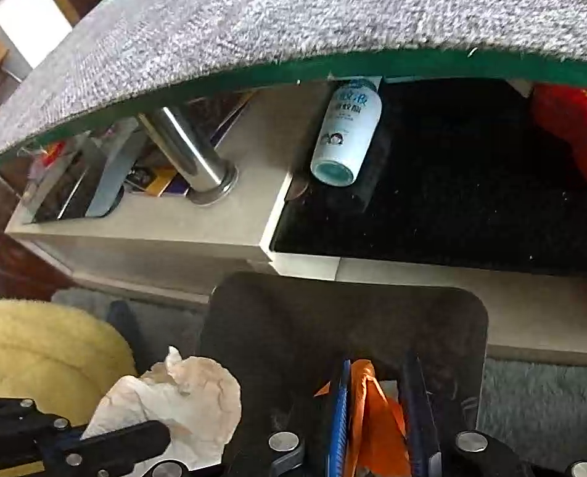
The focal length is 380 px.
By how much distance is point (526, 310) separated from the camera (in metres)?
0.33

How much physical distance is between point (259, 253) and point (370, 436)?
0.691ft

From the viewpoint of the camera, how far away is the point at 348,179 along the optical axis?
28.8cm

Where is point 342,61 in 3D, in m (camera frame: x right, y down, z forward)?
(0.013, -0.056, 0.110)

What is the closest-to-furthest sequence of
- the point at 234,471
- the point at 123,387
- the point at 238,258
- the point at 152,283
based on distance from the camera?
1. the point at 234,471
2. the point at 123,387
3. the point at 238,258
4. the point at 152,283

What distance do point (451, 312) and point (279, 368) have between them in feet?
0.36

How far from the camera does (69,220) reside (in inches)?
16.83

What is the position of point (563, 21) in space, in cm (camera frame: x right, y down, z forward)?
(8.0, -7.4, 8.4)

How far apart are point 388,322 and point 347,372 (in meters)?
0.11

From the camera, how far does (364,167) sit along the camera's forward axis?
0.30 m

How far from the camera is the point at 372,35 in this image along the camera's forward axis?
0.10 m

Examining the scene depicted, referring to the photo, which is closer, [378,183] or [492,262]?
[492,262]

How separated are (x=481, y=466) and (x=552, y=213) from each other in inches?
9.06

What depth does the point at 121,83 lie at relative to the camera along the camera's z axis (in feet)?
0.55

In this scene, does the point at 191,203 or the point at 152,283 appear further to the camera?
the point at 152,283

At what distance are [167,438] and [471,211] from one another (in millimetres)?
238

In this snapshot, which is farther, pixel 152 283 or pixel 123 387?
pixel 152 283

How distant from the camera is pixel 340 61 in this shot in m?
0.11

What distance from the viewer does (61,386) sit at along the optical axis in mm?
331

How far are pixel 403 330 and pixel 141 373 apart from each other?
48.2 centimetres

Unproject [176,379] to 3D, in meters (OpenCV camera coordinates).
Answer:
(-0.055, 0.061, 0.157)

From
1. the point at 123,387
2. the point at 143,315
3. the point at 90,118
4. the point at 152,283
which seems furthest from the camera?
the point at 143,315

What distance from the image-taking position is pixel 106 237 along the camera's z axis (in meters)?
0.38
